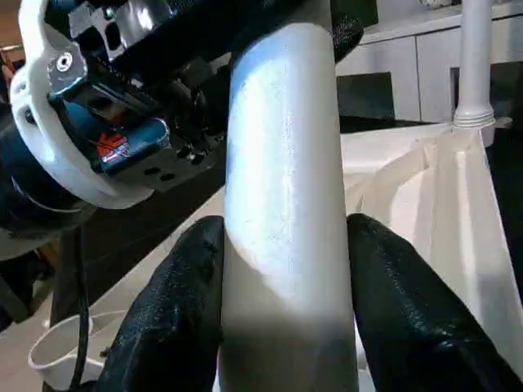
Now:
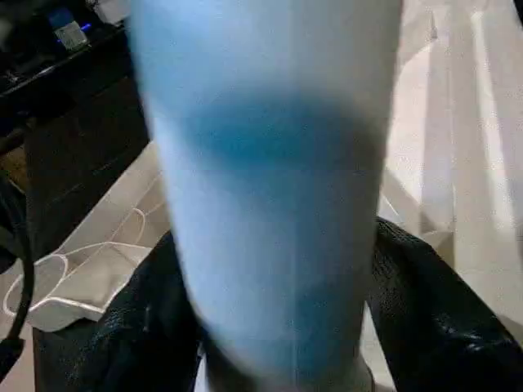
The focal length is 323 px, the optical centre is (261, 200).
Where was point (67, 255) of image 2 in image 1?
[93, 317]
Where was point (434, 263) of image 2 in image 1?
on the gripper
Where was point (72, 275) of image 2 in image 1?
[93, 334]
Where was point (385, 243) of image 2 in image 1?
on the gripper
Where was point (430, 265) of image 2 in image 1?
on the gripper
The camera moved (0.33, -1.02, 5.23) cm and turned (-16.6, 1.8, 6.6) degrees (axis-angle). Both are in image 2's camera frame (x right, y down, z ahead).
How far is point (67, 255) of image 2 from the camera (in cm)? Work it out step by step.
Match in image 1: (93, 317)
Lens distortion: small
Without the rotation = (93, 317) rotated by (16.6, -1.8, -6.6) degrees = (100, 238)
Disparity in x = 100 - 67 = 33 px
Pixels from centre = 100 - 261 = -161 px
Depth = (focal length · move right - pixels from centre · move ahead) / disparity = (323 · 0.33 - (-161) · 5.23) / 33 = (106.59 - (-842.03)) / 33 = 948.62 / 33 = 28.7 cm
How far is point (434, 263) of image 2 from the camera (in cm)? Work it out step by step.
Match in image 1: it moves with the camera, so can't triangulate
Estimated depth ≈ 7.2 cm
